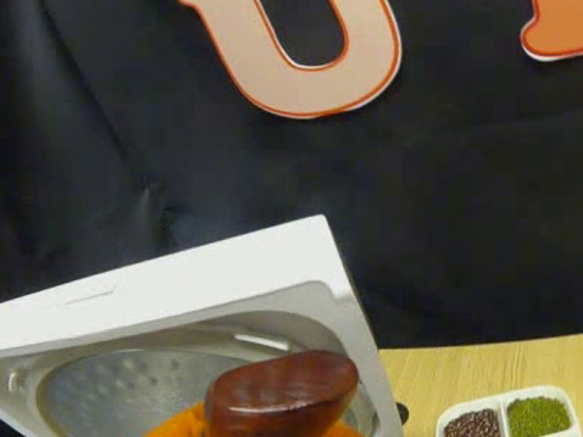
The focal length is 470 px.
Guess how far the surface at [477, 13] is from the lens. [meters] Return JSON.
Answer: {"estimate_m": 0.460}
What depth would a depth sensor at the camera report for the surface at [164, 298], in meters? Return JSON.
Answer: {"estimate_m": 0.174}
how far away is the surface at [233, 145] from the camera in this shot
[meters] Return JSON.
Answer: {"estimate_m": 0.717}
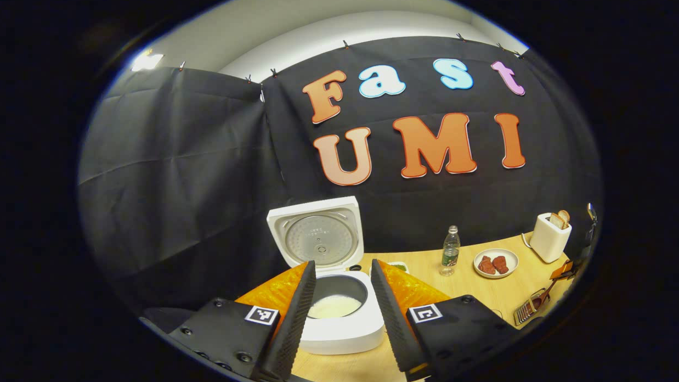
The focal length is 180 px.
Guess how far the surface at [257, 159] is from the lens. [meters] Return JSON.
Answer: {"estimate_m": 0.897}
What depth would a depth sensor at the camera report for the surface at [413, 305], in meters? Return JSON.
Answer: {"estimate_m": 0.070}
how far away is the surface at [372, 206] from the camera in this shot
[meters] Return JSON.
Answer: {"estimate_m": 0.859}
